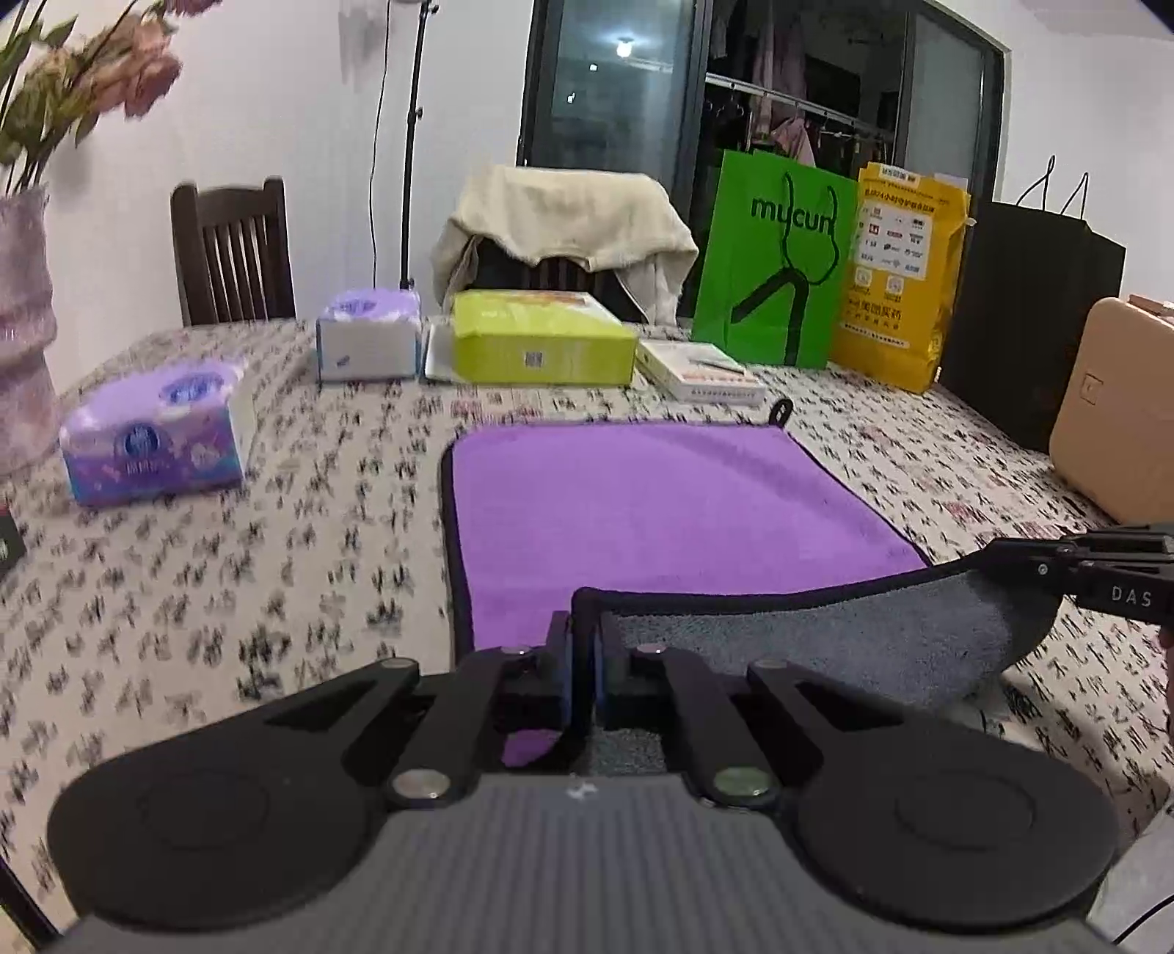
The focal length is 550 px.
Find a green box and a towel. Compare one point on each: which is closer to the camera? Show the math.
Green box: pixel (507, 336), depth ≈ 47.2 cm
Towel: pixel (617, 223), depth ≈ 131.5 cm
Depths: 47.2 < 131.5
Closer to the camera: green box
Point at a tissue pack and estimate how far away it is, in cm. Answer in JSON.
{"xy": [368, 332], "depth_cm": 45.3}
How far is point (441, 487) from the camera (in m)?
0.333
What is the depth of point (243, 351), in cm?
54.8
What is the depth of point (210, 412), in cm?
27.3
